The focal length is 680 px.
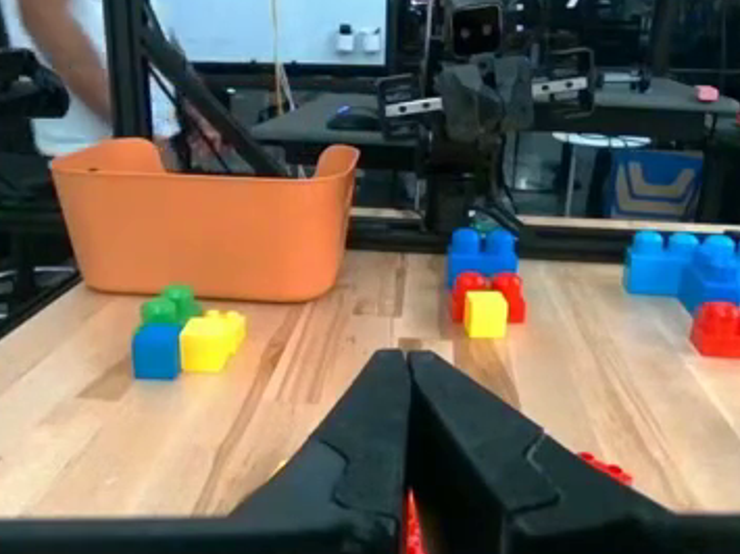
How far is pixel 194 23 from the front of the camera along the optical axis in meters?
3.19

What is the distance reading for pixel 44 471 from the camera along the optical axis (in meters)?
0.38

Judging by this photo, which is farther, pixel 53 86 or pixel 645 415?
pixel 53 86

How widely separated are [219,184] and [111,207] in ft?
0.34

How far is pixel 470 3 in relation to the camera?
1.846 ft

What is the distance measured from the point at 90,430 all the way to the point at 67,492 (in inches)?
2.36

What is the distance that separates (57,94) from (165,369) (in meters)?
0.69

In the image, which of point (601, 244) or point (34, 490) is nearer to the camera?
point (34, 490)

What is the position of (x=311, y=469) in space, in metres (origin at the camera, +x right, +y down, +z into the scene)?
(-0.006, 0.019, 0.067)

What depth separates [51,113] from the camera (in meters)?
0.98

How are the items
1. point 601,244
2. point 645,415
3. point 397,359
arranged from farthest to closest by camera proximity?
point 601,244, point 645,415, point 397,359

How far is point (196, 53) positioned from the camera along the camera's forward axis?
3239 millimetres

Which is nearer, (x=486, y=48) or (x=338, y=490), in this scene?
(x=338, y=490)

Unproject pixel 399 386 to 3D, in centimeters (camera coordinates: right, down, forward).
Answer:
(0.4, 1.5, 9.1)

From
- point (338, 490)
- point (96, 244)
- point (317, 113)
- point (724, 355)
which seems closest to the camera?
point (338, 490)

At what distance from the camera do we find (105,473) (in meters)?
0.38

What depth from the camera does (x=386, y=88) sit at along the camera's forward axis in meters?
0.59

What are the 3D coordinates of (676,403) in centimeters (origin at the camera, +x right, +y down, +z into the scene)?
(21.2, 8.7, 47.6)

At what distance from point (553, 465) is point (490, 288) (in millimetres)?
535

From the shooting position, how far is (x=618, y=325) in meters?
0.60

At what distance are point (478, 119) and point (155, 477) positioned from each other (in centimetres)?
35.6

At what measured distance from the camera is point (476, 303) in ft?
1.84

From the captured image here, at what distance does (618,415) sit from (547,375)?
0.208 feet
